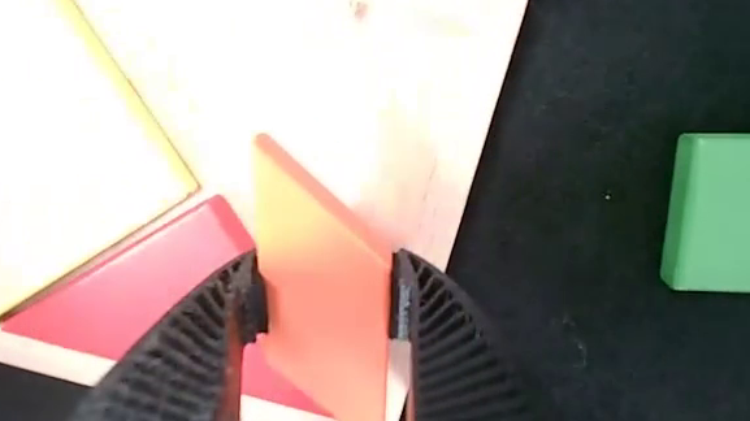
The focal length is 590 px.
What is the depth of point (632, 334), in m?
0.149
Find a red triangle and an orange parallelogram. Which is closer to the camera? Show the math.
Red triangle: pixel (135, 280), depth ≈ 15.1 cm
Orange parallelogram: pixel (324, 280), depth ≈ 12.6 cm
Comparison: 12.6 < 15.1
Closer to the camera: orange parallelogram
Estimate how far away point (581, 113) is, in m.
0.136
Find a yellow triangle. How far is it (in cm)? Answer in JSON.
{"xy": [56, 139], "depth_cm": 14.4}
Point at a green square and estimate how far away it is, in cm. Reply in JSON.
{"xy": [719, 213], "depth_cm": 13.2}
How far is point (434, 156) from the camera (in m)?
0.137
